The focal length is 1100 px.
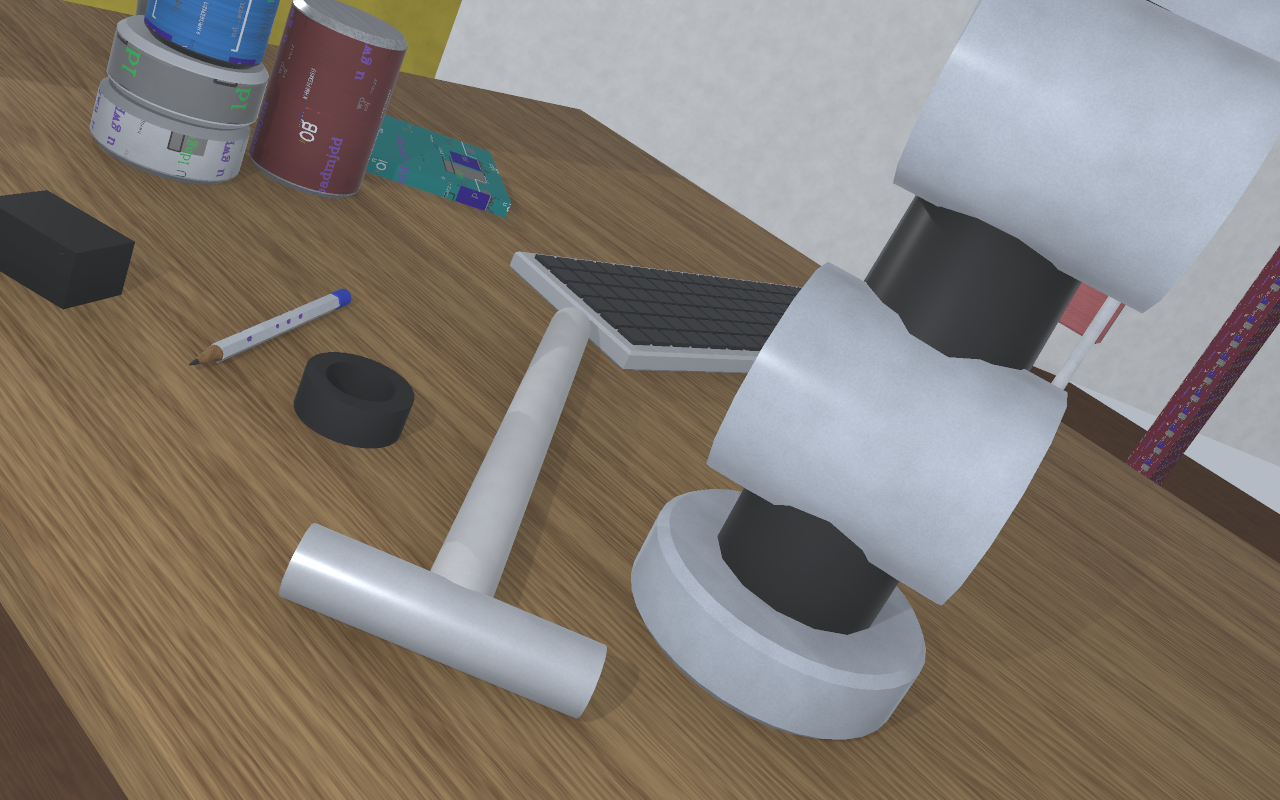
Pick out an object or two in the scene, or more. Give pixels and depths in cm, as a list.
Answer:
- keyboard (662, 312): 75.4 cm

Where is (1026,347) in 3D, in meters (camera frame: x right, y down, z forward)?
(0.148, -0.020, 0.422)

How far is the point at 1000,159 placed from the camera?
1.265 feet

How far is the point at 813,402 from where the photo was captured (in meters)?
0.402

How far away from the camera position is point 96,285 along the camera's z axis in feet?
1.596

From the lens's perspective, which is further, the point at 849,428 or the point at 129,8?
the point at 129,8

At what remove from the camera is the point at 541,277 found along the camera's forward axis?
0.729 meters

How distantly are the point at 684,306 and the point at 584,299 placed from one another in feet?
0.321

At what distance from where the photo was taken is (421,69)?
1476 millimetres

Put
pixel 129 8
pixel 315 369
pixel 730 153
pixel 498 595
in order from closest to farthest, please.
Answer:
pixel 498 595, pixel 315 369, pixel 129 8, pixel 730 153

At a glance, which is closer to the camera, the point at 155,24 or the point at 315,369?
the point at 315,369

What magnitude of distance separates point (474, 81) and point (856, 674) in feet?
12.422

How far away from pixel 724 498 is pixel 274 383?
0.688ft

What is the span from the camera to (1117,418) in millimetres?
4495

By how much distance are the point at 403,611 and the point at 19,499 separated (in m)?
0.132

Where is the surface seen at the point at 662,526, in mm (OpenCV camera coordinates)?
(9, 53, 463)

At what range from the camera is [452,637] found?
36.9 centimetres

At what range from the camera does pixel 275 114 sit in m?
0.693
